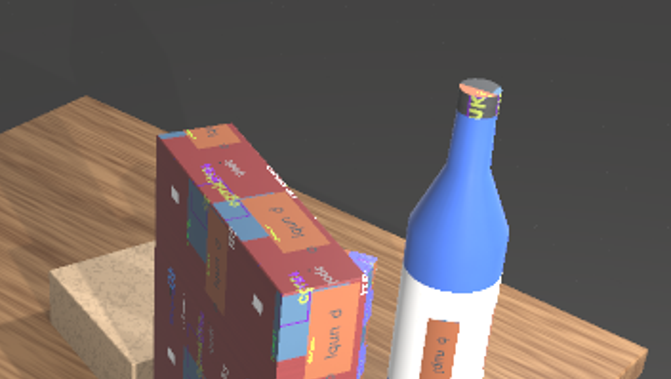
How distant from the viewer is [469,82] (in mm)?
1004

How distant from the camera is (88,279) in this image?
46.42 inches

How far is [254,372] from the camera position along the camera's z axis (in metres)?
0.856

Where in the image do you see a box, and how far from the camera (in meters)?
[252,366], 0.857 meters

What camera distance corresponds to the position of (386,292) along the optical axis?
4.268 feet

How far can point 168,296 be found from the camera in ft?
3.228

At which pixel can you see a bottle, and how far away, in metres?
(448,284), 1.037 metres

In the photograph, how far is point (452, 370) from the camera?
1.078 m
